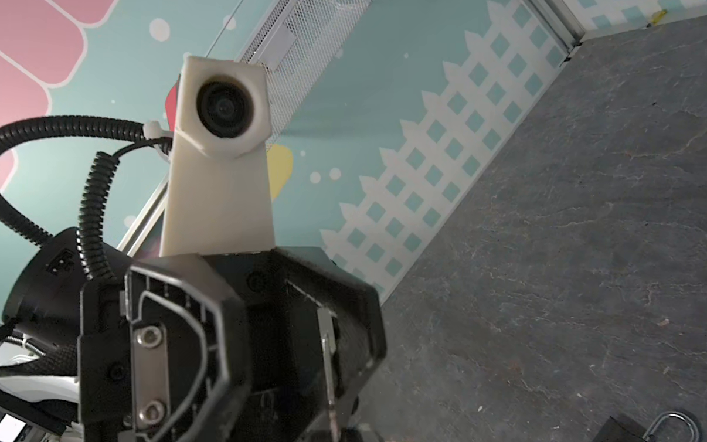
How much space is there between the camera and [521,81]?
76.4 cm

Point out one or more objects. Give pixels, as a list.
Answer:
- thin silvery key [328,373]

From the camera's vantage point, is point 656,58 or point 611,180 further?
point 656,58

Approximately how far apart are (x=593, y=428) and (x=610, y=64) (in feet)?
1.587

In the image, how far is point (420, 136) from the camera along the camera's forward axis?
0.747 metres

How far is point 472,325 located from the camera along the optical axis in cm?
51.4

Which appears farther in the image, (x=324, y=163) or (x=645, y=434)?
(x=324, y=163)

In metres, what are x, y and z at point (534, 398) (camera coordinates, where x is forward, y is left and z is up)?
(0.391, -0.178, -0.165)

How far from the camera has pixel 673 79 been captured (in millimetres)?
482

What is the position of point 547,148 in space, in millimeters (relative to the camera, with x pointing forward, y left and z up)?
(598, -285, 100)

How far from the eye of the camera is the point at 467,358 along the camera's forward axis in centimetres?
48.7

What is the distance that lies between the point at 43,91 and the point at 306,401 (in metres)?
0.710

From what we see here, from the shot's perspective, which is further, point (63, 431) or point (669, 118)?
point (669, 118)

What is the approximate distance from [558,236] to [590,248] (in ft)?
0.164

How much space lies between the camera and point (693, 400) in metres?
0.296

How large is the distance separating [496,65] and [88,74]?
69.6cm

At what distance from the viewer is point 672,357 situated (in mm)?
321

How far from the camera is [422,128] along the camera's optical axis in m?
0.745
